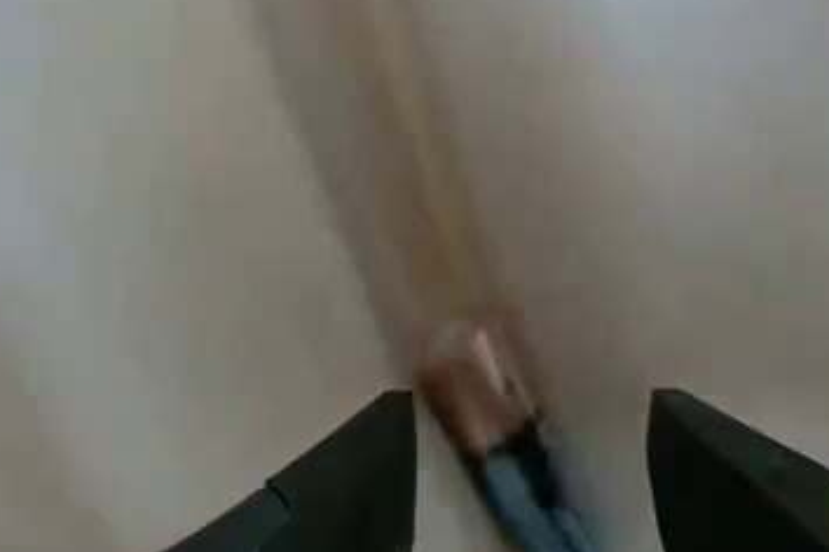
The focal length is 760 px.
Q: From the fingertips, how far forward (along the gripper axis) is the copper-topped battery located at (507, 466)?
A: 0.7cm
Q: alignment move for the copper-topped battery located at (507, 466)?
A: left by 0.3cm, then down by 1.2cm
